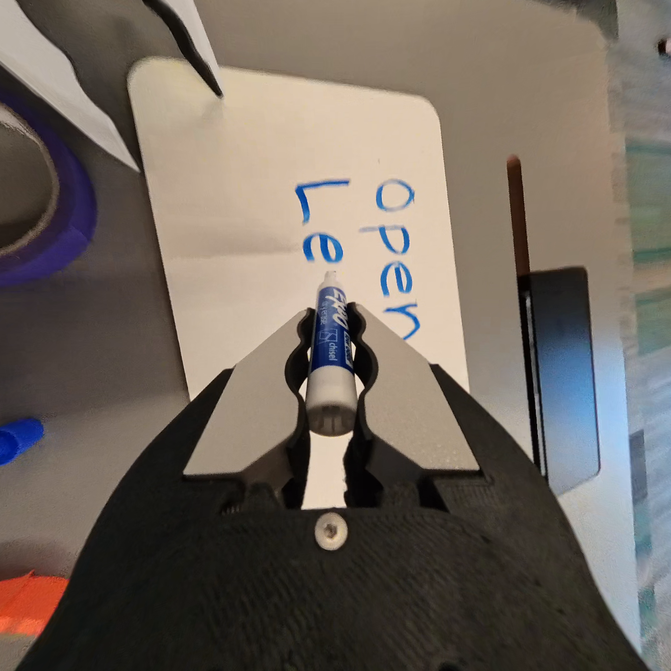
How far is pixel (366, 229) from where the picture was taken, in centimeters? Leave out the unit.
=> 22.4
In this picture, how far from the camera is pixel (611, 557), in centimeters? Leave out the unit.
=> 36.1
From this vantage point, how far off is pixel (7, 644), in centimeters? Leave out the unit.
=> 15.4
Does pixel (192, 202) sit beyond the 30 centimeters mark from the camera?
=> No
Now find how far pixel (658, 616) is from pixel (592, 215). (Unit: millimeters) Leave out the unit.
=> 3203
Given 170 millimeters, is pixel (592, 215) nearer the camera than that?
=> No
